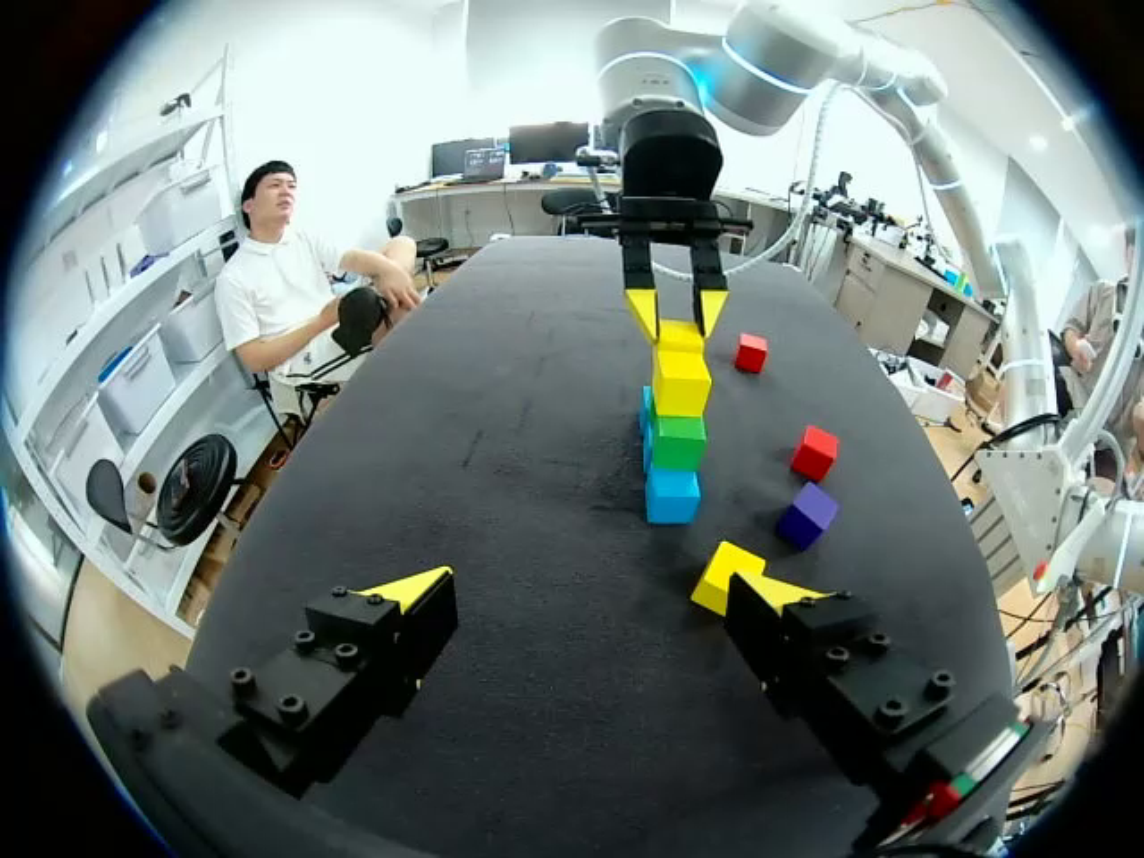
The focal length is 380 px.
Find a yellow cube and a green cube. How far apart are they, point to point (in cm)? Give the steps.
Yellow cube: pixel (681, 383), depth ≈ 21.9 cm
Green cube: pixel (676, 437), depth ≈ 22.3 cm
Difference across the image ≈ 3.2 cm
Depth difference = 22.3 - 21.9 = 0.4 cm
Total distance = √(difference across the image² + depth difference²) = √(3.2² + 0.4²) = 3.2 cm
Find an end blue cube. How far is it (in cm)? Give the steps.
Location: (672, 490)
Edge pixels: (646, 496), (699, 496)
Size in the image = 699 - 646 = 53 px
True size ≈ 3.4 cm
Distance from the camera = focal length · true size / size in the image = 380 · 3.4 / 53 = 24.4 cm
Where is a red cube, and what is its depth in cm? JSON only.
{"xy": [815, 454], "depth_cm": 26.4}
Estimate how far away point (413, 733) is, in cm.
14.0
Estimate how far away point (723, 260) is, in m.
0.671
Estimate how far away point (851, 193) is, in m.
1.695
